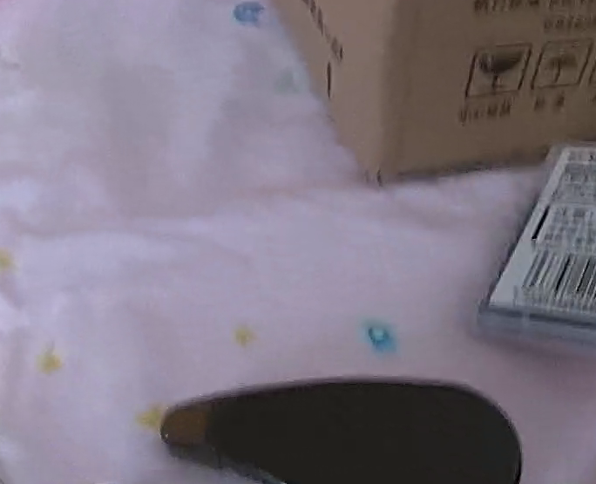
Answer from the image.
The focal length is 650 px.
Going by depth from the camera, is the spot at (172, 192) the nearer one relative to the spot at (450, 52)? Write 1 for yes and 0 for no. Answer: 0
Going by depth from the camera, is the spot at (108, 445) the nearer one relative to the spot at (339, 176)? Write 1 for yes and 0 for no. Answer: 1
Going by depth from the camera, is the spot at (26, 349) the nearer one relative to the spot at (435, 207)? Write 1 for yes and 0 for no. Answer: 1
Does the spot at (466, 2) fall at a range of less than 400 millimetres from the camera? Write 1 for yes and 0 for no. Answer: 1
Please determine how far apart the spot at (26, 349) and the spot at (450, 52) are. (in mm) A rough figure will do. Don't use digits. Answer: One hundred forty-four millimetres.
